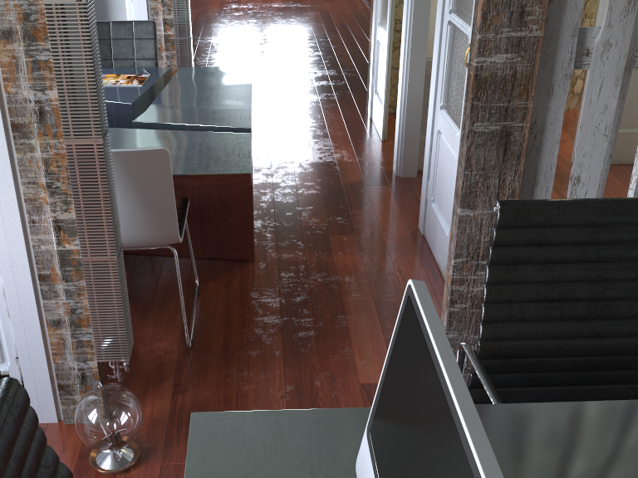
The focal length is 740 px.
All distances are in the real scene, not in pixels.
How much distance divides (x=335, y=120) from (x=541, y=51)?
3.66 meters

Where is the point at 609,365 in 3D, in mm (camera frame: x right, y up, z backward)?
(787, -343, -2053)

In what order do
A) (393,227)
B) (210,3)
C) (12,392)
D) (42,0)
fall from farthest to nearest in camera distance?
(210,3) → (393,227) → (42,0) → (12,392)

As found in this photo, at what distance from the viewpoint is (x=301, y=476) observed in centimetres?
146

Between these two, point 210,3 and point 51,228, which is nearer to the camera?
point 51,228

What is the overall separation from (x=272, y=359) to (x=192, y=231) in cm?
95

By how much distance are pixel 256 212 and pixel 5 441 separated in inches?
120

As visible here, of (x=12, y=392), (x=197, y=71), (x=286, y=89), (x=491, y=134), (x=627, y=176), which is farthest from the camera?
(x=286, y=89)

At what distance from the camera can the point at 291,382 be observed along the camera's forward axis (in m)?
2.86

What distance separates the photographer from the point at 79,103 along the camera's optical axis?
206cm

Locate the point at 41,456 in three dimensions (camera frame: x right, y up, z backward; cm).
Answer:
(-50, -39, -131)

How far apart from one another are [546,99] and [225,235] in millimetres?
1902

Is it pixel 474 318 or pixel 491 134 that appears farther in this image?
pixel 474 318

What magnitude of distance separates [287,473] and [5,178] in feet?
4.29

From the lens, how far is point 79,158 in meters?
2.14

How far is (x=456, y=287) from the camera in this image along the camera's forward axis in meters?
2.36

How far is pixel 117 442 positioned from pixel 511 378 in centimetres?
122

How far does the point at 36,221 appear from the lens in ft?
7.34

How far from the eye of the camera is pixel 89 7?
197cm

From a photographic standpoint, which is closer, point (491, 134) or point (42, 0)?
point (42, 0)

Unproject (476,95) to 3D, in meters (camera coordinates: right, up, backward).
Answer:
(0.44, 0.40, -2.07)

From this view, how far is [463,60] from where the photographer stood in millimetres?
3186

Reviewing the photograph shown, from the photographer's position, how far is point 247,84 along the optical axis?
415 cm
